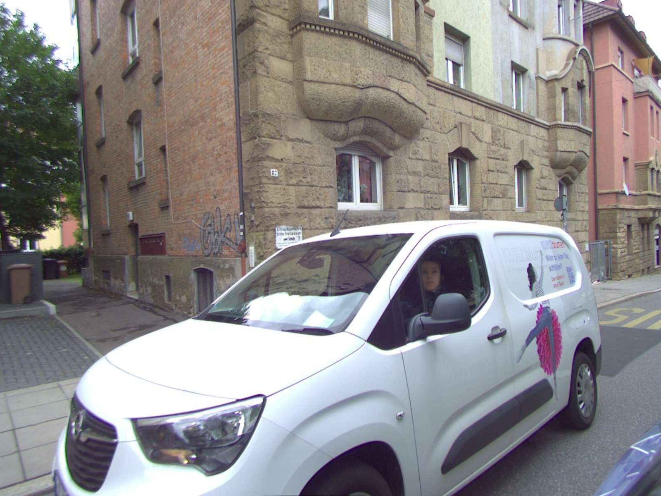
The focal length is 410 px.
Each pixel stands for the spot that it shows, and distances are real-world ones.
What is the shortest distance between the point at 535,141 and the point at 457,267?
45.3ft

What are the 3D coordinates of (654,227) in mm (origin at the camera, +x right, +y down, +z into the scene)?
(21394, -1343, 27950)

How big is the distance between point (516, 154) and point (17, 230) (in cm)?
1952

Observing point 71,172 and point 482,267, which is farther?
point 71,172

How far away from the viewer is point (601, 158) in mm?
22723

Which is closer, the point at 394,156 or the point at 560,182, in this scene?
the point at 394,156

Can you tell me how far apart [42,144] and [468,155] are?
16329 millimetres

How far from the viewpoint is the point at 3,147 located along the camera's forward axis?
13.8m

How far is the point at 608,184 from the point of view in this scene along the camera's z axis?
22.6 m

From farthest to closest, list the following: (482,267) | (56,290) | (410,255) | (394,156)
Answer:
(56,290) → (394,156) → (482,267) → (410,255)

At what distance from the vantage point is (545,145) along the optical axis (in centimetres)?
1542

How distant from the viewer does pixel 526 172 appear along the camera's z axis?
49.1ft

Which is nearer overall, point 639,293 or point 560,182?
point 639,293

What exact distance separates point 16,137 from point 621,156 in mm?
30083

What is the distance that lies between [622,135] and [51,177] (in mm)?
28502

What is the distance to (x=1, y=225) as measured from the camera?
16065mm

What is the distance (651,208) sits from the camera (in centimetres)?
2511

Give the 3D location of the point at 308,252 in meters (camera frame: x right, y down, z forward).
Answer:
(-0.18, 0.04, 3.43)

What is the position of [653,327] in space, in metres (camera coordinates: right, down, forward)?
(6.41, 1.51, 8.42)

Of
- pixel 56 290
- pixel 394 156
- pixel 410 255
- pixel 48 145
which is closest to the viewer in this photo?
pixel 410 255

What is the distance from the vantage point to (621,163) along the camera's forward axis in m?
22.8

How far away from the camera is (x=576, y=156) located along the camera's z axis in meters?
16.1

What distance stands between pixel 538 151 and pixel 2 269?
54.7ft
